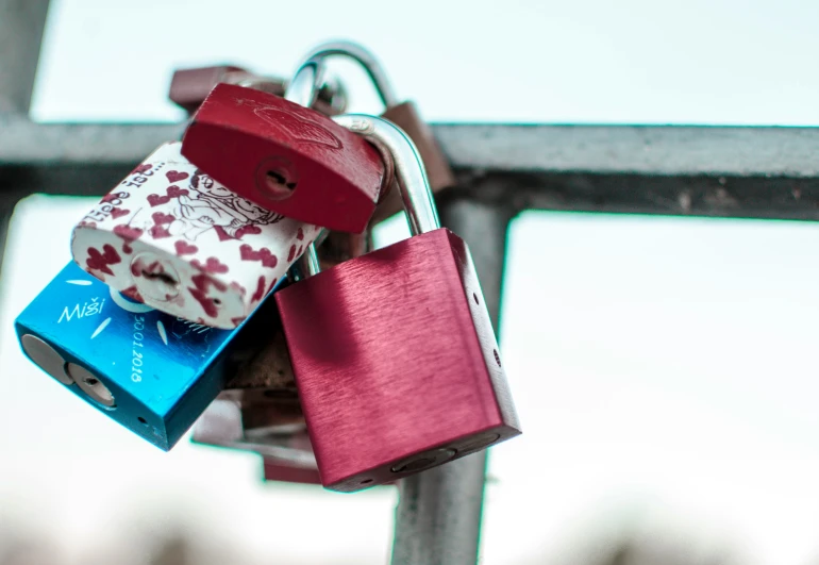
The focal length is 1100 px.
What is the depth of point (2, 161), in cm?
25.9
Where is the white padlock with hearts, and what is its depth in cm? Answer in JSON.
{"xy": [186, 242], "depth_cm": 19.3}
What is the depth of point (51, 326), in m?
0.214
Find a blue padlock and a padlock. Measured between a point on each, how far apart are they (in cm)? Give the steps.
Blue padlock: at (134, 353), depth ≈ 21.1 cm
Padlock: at (396, 346), depth ≈ 19.7 cm
Difference across the image ≈ 5.0 cm
Depth difference = 21.1 - 19.7 = 1.4 cm
Distance = √(difference across the image² + depth difference²) = √(5.0² + 1.4²) = 5.2 cm
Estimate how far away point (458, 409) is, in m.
0.188
